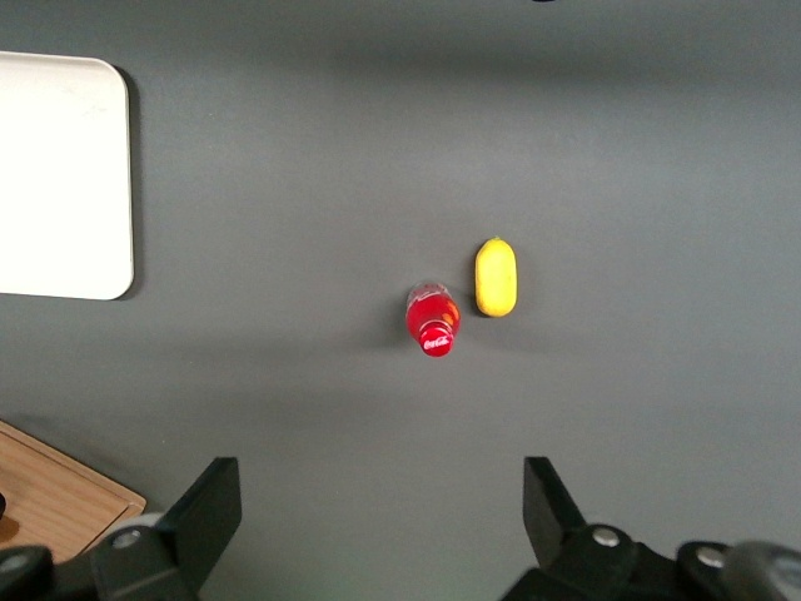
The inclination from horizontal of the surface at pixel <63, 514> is 90°.
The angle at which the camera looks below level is 80°.
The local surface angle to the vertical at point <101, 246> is 90°.
